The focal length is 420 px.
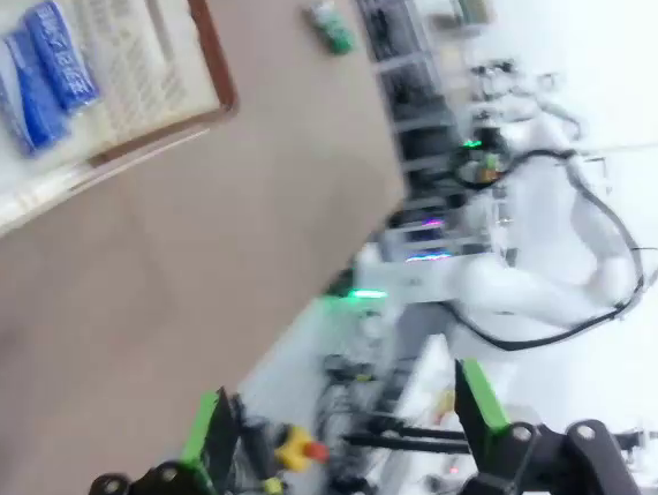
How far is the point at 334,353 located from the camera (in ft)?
3.439

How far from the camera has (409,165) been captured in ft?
9.552

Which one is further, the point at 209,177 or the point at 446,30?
the point at 446,30

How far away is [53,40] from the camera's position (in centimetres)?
31.3

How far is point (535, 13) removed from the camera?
329.0cm

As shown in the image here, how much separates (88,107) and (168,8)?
171mm

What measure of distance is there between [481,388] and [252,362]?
526 mm

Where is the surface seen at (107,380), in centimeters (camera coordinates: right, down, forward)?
(-24.6, 14.6, 40.4)

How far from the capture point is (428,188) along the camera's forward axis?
2952mm

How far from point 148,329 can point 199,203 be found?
0.183 m

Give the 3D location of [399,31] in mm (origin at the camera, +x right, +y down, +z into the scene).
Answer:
(620, -1912, 3341)

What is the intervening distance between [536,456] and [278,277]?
598 mm

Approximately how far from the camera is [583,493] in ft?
0.256

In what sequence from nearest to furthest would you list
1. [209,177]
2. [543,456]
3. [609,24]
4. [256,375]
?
[543,456]
[209,177]
[256,375]
[609,24]

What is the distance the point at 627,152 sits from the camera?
3423mm

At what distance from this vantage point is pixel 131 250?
450mm

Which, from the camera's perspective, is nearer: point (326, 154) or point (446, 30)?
point (326, 154)

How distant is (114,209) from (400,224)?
288.3 cm

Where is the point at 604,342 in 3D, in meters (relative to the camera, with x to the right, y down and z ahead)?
(2.374, 0.799, 2.996)

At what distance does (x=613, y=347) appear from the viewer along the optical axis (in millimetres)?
2899

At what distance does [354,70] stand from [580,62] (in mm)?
3626

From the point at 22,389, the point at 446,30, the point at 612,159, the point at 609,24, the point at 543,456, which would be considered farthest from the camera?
the point at 612,159

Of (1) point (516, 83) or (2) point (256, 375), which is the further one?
(1) point (516, 83)
